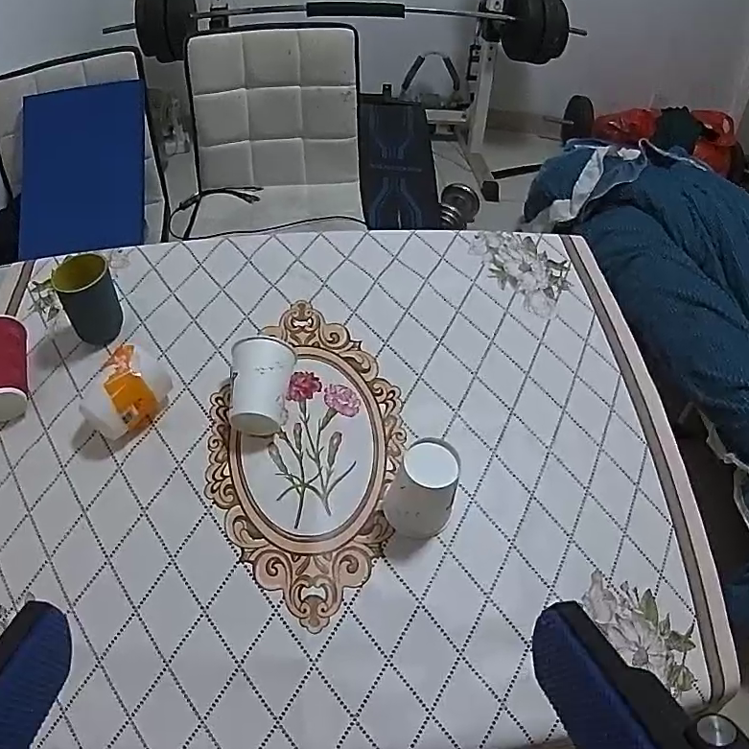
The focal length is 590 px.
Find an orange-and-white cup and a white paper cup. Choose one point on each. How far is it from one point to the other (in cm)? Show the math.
Orange-and-white cup: at (128, 399), depth ≈ 61.7 cm
White paper cup: at (259, 385), depth ≈ 63.0 cm
Difference in the image plane ≈ 14.4 cm
Depth difference = 63.0 − 61.7 = 1.3 cm
Distance = √(difference in the image plane² + depth difference²) = √(14.4² + 1.3²) = 14.5 cm
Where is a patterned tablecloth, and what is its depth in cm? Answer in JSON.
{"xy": [487, 380], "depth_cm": 69.2}
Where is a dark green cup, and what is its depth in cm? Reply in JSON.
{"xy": [89, 298], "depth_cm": 66.8}
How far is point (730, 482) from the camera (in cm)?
130.9
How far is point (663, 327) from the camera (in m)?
1.324
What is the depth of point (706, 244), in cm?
137.5
